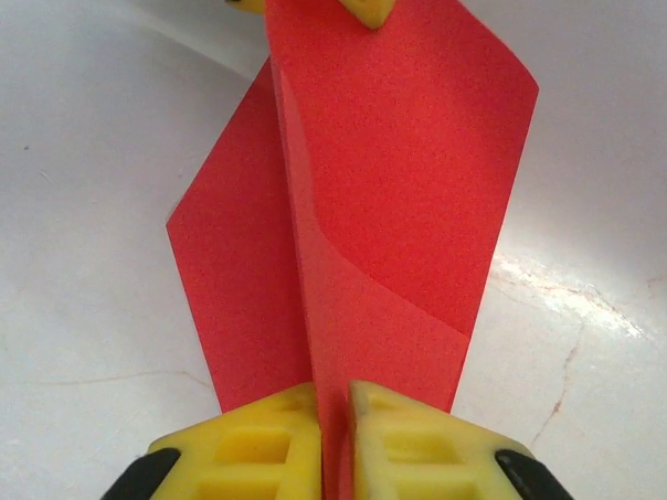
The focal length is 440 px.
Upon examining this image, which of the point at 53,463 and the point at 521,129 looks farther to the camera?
the point at 521,129

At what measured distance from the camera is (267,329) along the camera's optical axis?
0.122 metres

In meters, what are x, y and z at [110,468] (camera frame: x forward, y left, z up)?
(0.111, 0.058, -0.057)

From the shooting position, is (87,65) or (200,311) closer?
(200,311)

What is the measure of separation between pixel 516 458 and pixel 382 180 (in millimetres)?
95

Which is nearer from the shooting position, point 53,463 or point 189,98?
point 53,463

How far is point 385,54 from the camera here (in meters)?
0.160

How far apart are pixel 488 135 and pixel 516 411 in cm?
9.0

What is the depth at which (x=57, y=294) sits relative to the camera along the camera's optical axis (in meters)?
0.128

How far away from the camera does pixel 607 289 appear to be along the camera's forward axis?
0.432 feet

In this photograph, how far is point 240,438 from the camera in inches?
2.82

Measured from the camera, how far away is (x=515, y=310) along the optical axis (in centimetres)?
12.9

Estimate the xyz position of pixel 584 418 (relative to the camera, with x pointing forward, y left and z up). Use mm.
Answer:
(118, -69, -46)

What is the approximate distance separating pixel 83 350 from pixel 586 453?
14.1 centimetres

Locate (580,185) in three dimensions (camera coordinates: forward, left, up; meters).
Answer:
(0.145, -0.083, 0.022)

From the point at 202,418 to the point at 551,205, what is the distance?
125mm

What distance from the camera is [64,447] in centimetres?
11.2

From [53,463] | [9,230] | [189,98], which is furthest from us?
[189,98]

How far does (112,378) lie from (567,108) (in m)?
0.174

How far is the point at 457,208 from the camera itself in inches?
5.45

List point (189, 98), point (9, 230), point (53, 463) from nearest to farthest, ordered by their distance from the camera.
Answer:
point (53, 463) < point (9, 230) < point (189, 98)

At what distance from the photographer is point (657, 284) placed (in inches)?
5.22

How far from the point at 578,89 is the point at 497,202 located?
0.200ft
